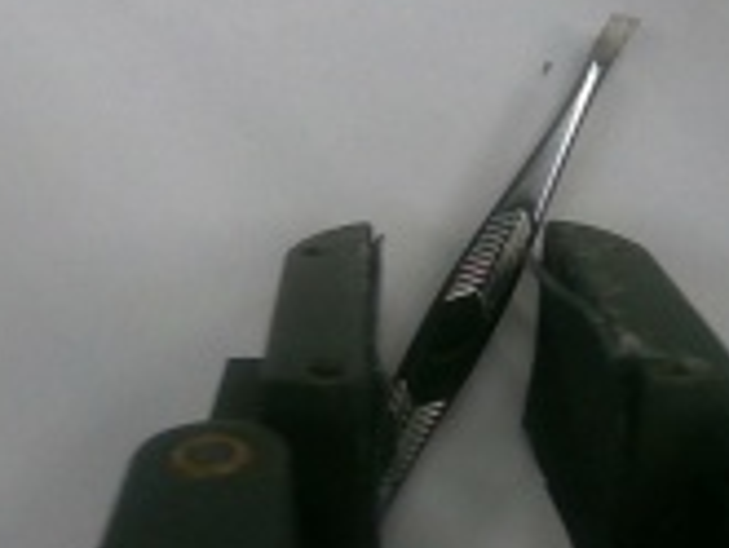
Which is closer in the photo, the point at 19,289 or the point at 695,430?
the point at 695,430

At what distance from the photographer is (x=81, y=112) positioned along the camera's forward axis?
0.114 m

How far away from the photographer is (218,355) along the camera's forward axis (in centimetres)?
11.2

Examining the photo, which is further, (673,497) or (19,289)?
(19,289)

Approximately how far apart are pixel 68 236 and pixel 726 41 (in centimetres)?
8.0

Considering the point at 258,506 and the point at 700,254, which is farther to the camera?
the point at 700,254

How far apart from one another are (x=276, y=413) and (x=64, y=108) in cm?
5.7

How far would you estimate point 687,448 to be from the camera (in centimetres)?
7.4

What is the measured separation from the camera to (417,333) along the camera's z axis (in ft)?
0.347

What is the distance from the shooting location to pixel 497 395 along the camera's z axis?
0.111 meters

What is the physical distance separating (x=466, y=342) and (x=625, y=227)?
27mm

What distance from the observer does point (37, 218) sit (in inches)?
4.48

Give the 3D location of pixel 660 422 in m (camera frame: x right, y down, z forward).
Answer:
(0.023, 0.011, 0.073)

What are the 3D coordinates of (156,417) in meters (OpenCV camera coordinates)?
(-0.024, 0.017, 0.112)

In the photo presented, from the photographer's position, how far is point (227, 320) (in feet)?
0.367

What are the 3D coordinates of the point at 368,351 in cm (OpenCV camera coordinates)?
(0.0, 0.7, 8.1)

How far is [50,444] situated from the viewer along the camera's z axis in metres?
0.112

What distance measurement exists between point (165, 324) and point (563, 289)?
48 mm

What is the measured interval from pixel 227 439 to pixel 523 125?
0.056m

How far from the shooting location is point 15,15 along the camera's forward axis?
0.379 ft

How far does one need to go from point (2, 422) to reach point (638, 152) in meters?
0.080
